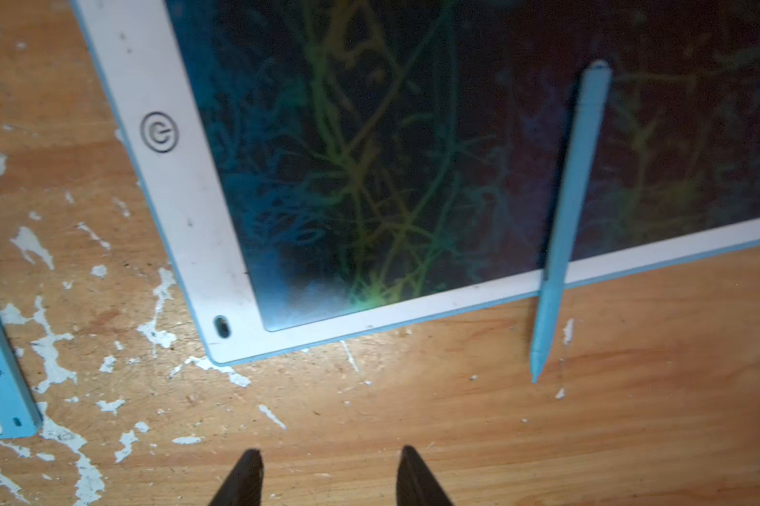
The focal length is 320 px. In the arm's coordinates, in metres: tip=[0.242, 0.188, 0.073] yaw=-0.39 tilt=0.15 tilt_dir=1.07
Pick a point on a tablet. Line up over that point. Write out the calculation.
Tablet: at (346, 139)
Going straight down, the gripper lands at: (332, 355)
Gap right in the image ≈ 0.004 m
Gap up in the image ≈ 0.088 m
Image right, in the arm's axes = (cos(yaw), sin(yaw)) = (cos(-0.39), sin(-0.39)) = (0.925, -0.380)
Image up, in the arm's axes = (-sin(yaw), cos(yaw)) = (0.380, 0.925)
Move = gap right × image right + gap up × image up = 0.004 × (0.925, -0.380) + 0.088 × (0.380, 0.925) = (0.037, 0.080) m
Goal = tip + move = (0.242, 0.188) + (0.037, 0.080) = (0.279, 0.268) m
Distance to move = √(0.037² + 0.080²) = 0.088 m
Lined up already (within 0.02 m)? 0.088 ≥ 0.02, so no
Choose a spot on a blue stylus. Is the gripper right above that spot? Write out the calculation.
Blue stylus: at (596, 77)
Going straight down, the gripper lands at: (332, 355)
Gap right in the image ≈ 0.093 m
Gap up in the image ≈ 0.107 m
Image right, in the arm's axes = (cos(yaw), sin(yaw)) = (cos(-0.39), sin(-0.39)) = (0.925, -0.380)
Image up, in the arm's axes = (-sin(yaw), cos(yaw)) = (0.380, 0.925)
Move = gap right × image right + gap up × image up = 0.093 × (0.925, -0.380) + 0.107 × (0.380, 0.925) = (0.127, 0.064) m
Goal = tip + move = (0.242, 0.188) + (0.127, 0.064) = (0.369, 0.252) m
Distance to move = √(0.127² + 0.064²) = 0.142 m
Lined up (within 0.02 m)? 0.142 ≥ 0.02, so no
